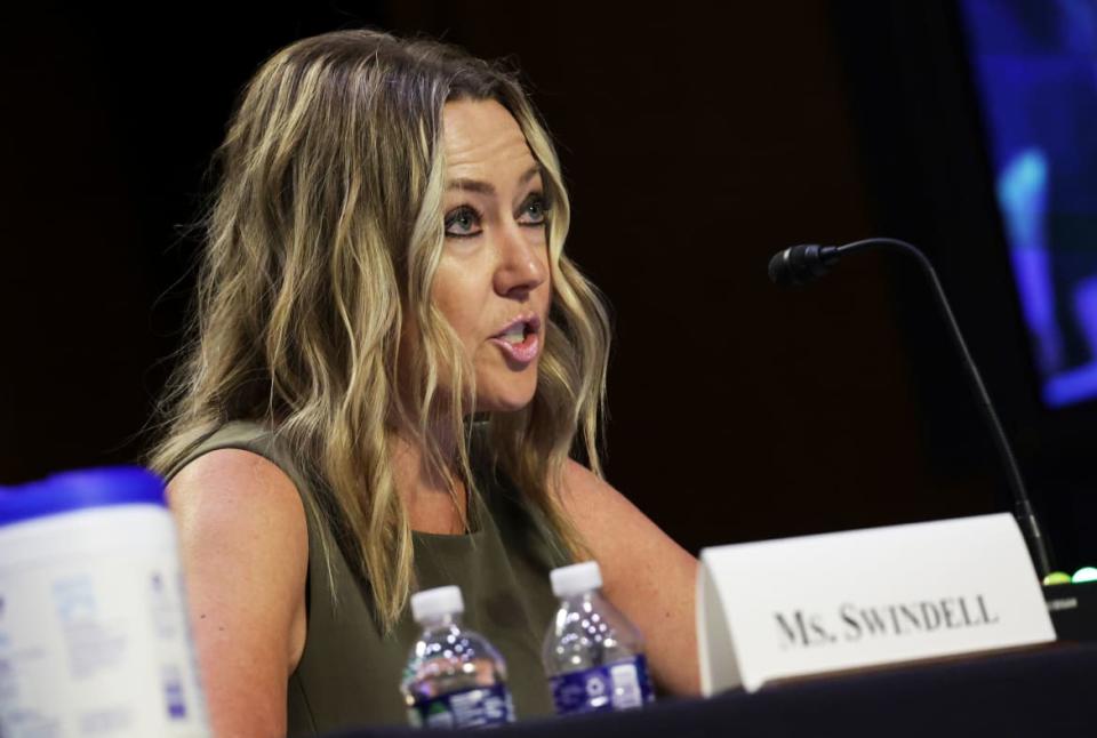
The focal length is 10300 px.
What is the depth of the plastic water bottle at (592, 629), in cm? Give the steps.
Edges: (572, 564), (606, 711)
Physical span across the line of sight ~ 8.1 cm
Span in the image = sqrt((606 - 572)**2 + (711 - 564)**2) = 151 px
Distance = focal length * physical span / span in the image = 10300 * 8.1 / 151 = 552.5 cm
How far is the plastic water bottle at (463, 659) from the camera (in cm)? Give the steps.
Edges: (456, 586), (456, 728)
Physical span across the line of sight ~ 7.6 cm
Span in the image = 728 - 586 = 142 px
Distance = focal length * physical span / span in the image = 10300 * 7.6 / 142 = 551.3 cm
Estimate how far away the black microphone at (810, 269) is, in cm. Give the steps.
Edges: (771, 257), (1052, 568)
Physical span across the line of sight ~ 24.1 cm
Span in the image = sqrt((1052 - 771)**2 + (568 - 257)**2) = 419 px
Distance = focal length * physical span / span in the image = 10300 * 24.1 / 419 = 592.4 cm
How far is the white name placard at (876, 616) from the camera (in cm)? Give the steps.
Edges: (696, 625), (1040, 582)
Physical span across the line of sight ~ 18.3 cm
Span in the image = sqrt((1040 - 696)**2 + (625 - 582)**2) = 347 px
Distance = focal length * physical span / span in the image = 10300 * 18.3 / 347 = 543.2 cm
